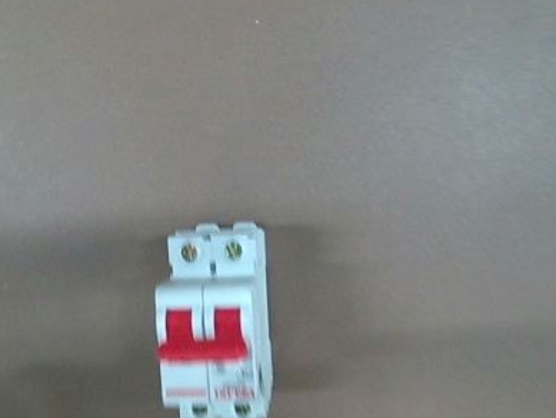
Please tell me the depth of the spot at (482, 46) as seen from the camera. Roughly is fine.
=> The camera is 249 millimetres from the spot at (482, 46).
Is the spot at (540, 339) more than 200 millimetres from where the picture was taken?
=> yes
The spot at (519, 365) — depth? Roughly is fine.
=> About 255 millimetres from the camera.
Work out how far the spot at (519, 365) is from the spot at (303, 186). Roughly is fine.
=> The distance is about 130 millimetres.
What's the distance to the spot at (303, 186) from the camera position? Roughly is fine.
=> Maybe 257 millimetres.
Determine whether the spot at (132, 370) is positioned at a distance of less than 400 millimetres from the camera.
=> yes
